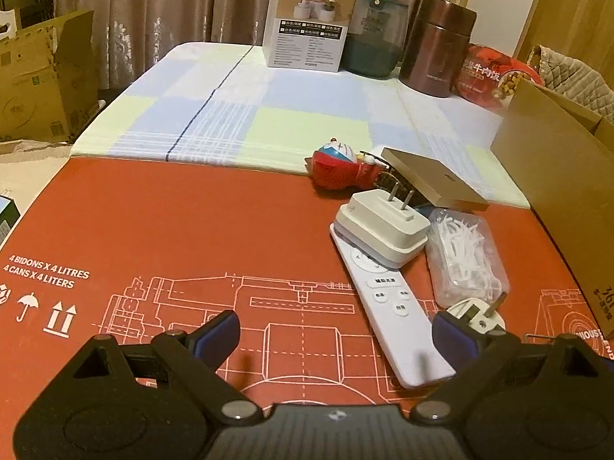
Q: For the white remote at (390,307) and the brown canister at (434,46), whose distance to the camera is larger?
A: the brown canister
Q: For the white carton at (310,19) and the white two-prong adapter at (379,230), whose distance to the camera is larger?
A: the white carton
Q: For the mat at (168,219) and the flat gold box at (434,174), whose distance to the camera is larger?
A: the flat gold box
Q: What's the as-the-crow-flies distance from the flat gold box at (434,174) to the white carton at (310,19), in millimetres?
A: 373 mm
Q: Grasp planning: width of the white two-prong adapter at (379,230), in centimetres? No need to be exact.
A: 7 cm
